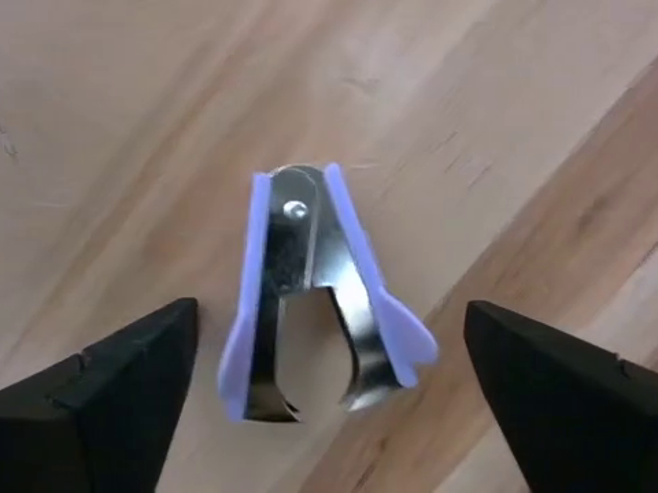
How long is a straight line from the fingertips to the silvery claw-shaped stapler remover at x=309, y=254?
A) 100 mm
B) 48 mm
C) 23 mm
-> C
